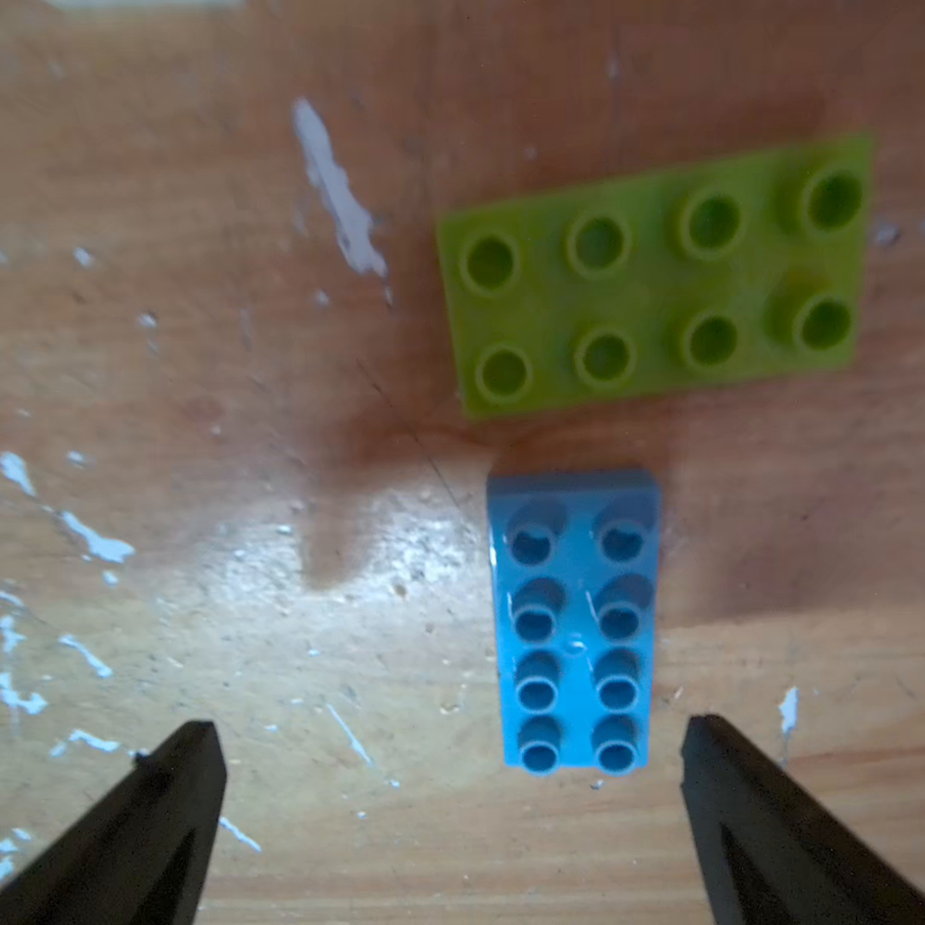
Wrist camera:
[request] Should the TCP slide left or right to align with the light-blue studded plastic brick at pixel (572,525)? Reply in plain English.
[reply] Relative to my fingers, the light-blue studded plastic brick at pixel (572,525) is on my right.
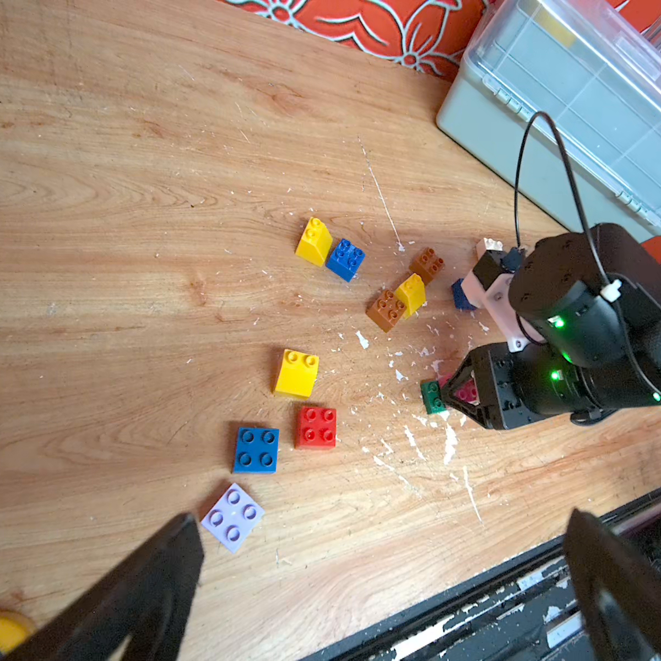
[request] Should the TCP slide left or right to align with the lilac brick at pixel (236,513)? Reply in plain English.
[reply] Relative to my fingers, the lilac brick at pixel (236,513) is on my left.
